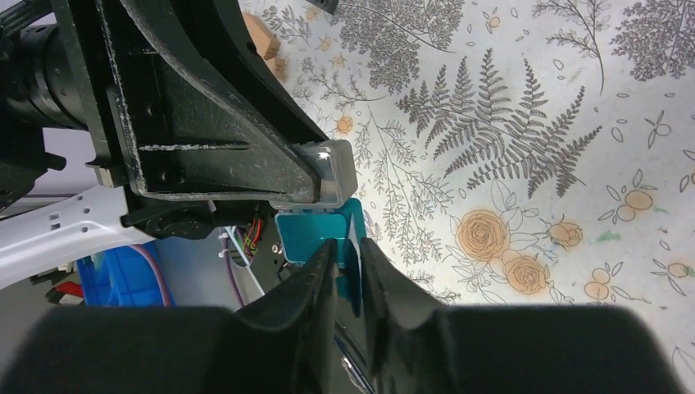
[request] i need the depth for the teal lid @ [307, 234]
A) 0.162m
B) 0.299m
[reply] A
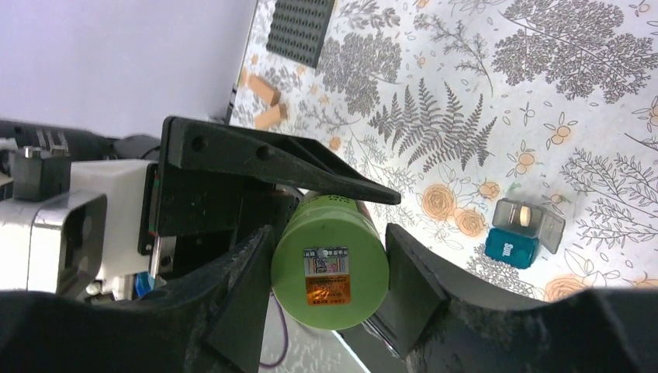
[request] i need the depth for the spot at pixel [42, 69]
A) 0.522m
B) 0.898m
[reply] A
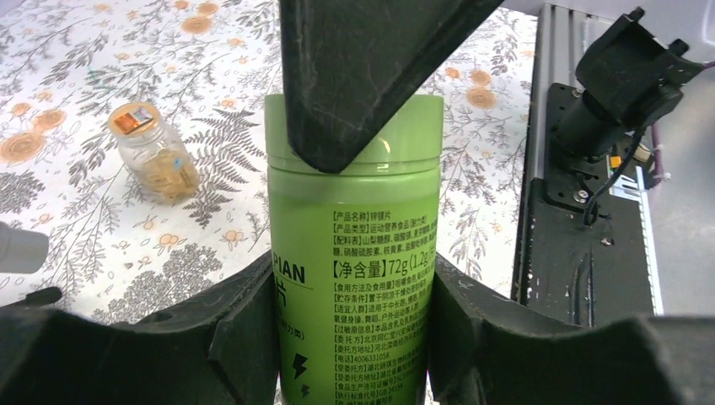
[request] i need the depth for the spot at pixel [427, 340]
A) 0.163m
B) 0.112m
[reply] B
